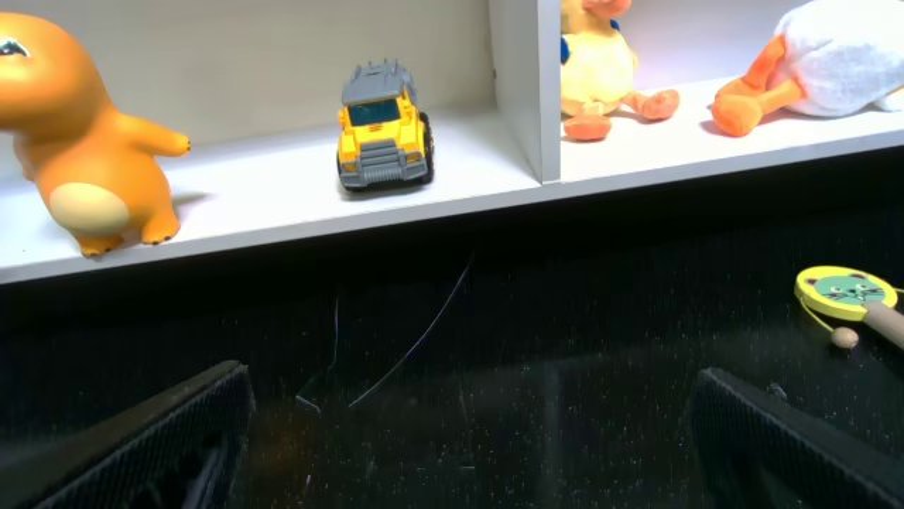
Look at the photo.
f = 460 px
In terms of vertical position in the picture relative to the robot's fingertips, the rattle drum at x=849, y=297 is further up.
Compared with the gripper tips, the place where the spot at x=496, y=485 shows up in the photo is lower.
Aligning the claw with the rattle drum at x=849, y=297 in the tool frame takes 9.7 inches right and 3.1 inches down.
